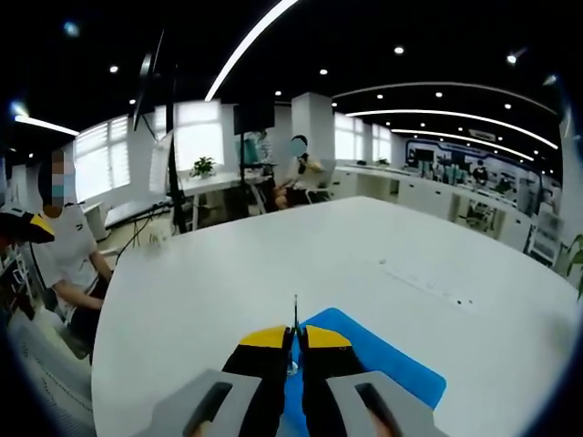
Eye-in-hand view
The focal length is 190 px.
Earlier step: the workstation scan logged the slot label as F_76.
Query: How far away does pixel x=302, y=177 sit from the point where this was shot? (Unit: cm)
Result: I'd estimate 204 cm.
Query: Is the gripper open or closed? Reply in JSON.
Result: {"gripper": "closed"}
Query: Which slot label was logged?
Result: The logged slot label was F_76.
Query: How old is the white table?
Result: The photo can't show how old the white table is.
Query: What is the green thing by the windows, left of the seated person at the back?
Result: a potted plant
